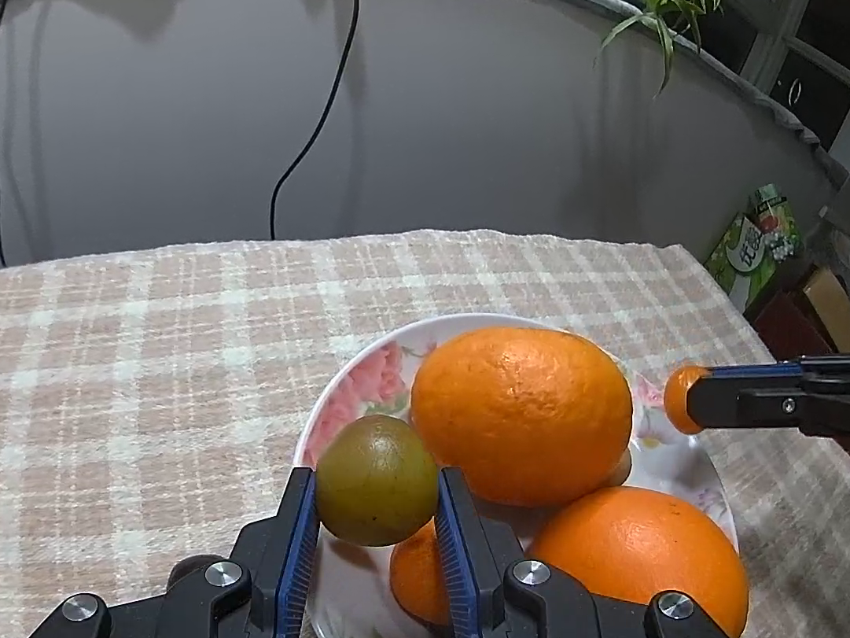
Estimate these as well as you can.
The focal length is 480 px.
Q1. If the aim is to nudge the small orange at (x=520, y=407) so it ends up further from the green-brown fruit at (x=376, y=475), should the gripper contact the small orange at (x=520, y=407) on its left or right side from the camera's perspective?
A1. left

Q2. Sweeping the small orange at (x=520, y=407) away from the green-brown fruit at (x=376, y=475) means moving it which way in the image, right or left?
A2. right

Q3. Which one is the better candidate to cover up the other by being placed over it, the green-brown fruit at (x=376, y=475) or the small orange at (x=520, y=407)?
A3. the small orange

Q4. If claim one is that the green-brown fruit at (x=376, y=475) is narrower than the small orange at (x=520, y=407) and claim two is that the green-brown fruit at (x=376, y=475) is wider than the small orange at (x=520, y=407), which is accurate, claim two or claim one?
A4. claim one

